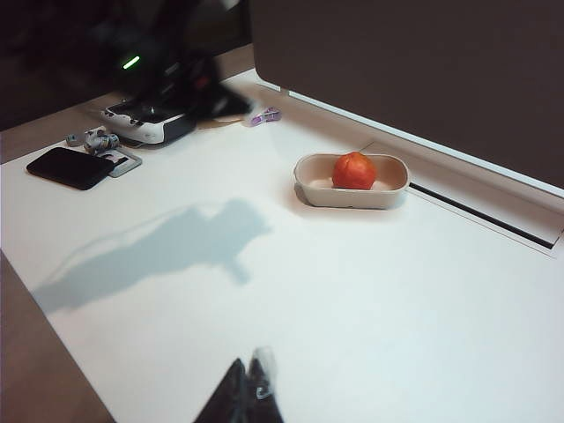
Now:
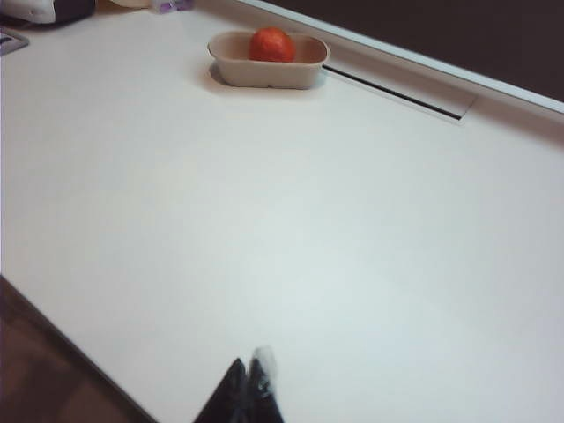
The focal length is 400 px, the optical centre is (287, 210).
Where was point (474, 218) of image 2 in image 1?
out of view
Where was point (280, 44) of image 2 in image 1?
[363, 171]
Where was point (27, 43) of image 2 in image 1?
[140, 163]
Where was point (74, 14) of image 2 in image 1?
[179, 133]
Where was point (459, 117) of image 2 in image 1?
[550, 245]
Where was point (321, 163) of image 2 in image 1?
[403, 303]
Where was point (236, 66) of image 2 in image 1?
[320, 192]
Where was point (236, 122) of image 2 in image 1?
[319, 249]
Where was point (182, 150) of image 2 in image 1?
[269, 282]
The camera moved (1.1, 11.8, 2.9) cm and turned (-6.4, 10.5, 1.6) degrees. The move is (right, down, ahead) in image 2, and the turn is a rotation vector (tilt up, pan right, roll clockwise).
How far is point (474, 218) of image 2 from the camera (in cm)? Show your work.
Same point in image 1: out of view, so can't triangulate
Depth ≈ 46.7 cm
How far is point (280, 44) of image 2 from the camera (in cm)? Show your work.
Same point in image 1: (363, 171)
Lens distortion: small
With the camera's turn undone = (363, 171) rotated by (6.4, -10.5, -1.6) degrees = (288, 125)
Shift in y = 125 - 44 = 81 px
Pixels from centre = 125 - 210 = -85 px
Depth = (focal length * move down - pixels from centre * move ahead) / shift = (400 * 11.8 - (-85) * 2.9) / 81 = (4720 - (-246.5)) / 81 = 4966.5 / 81 = 61.3 cm
